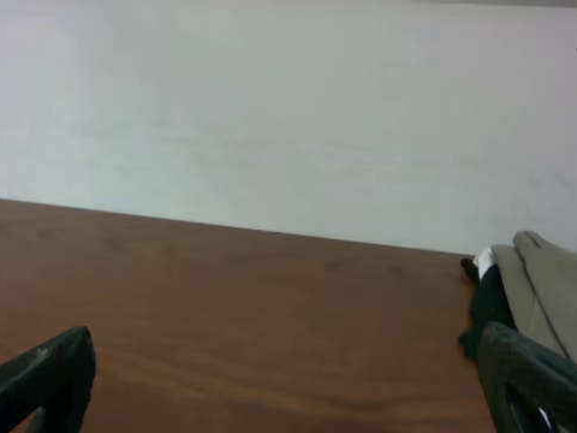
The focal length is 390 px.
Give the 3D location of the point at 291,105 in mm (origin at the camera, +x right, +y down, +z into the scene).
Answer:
(4, -166, 580)

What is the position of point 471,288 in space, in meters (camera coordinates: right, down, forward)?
(0.250, 0.097, 0.534)

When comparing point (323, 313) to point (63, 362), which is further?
point (323, 313)

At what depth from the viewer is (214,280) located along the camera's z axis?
505 millimetres

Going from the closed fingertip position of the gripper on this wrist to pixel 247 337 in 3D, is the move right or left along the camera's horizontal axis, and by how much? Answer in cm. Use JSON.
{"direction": "left", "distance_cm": 4.2}

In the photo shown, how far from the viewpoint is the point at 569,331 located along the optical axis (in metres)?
0.366

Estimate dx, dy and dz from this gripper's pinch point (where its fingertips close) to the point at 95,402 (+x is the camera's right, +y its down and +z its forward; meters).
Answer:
(-0.159, 0.120, 0.225)

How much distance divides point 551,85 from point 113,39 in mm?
627

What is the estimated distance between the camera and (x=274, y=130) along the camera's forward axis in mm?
597

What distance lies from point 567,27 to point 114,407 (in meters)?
0.662

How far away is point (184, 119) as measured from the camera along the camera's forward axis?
0.612 m

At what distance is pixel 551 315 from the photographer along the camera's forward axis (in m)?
0.386

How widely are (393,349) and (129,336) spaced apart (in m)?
0.274

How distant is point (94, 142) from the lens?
649 millimetres

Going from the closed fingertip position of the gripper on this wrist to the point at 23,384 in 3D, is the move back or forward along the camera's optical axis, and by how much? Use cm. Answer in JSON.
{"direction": "back", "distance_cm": 2.5}

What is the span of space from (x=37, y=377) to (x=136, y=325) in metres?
0.369

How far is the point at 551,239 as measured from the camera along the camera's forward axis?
1.952 ft

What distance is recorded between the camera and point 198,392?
339 mm

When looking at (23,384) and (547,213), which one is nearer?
(23,384)

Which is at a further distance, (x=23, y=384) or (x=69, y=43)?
(x=69, y=43)

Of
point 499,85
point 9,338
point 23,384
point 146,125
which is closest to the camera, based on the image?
point 23,384

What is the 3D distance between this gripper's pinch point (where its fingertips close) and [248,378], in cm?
28.9

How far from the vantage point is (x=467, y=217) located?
1.975ft

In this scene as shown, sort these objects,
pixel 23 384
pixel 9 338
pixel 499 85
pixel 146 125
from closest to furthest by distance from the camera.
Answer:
pixel 23 384
pixel 9 338
pixel 499 85
pixel 146 125

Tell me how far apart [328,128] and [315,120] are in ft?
0.074

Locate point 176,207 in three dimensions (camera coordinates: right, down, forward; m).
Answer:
(-0.194, -0.016, 0.671)

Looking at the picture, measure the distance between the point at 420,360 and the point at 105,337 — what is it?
32.1cm
